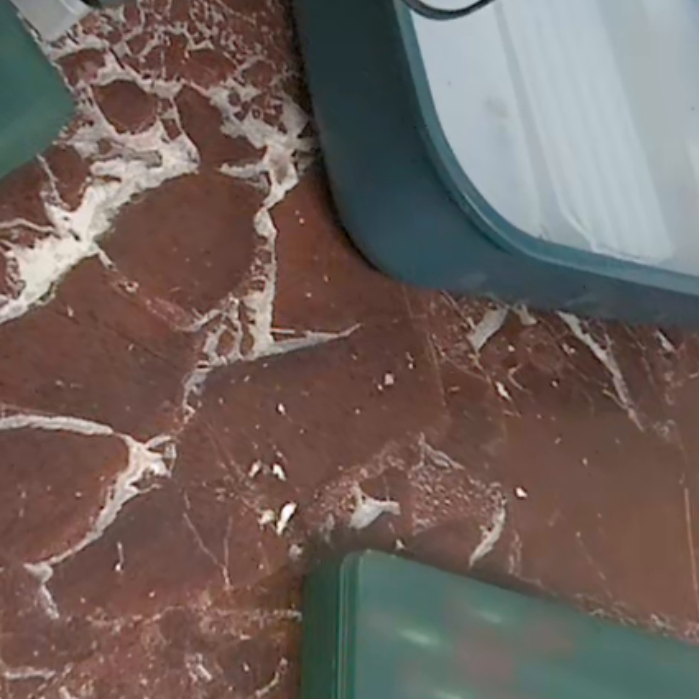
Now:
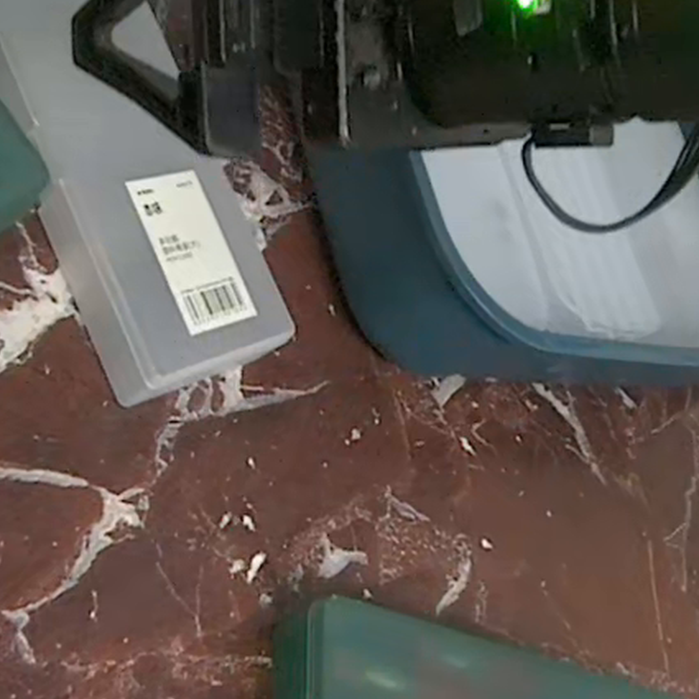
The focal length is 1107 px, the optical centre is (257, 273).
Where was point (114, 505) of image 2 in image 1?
[140, 454]
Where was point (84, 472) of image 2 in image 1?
[109, 419]
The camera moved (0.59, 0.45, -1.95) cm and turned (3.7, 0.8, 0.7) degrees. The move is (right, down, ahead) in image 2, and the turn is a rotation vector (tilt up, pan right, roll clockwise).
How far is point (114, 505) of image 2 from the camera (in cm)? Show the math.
Match in image 1: (140, 454)
Lens distortion: small, but non-square pixels can throw off triangulation
Estimated depth ≈ 35.9 cm
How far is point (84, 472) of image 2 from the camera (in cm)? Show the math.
Match in image 1: (109, 419)
Lens distortion: small, but non-square pixels can throw off triangulation
Estimated depth ≈ 35.8 cm
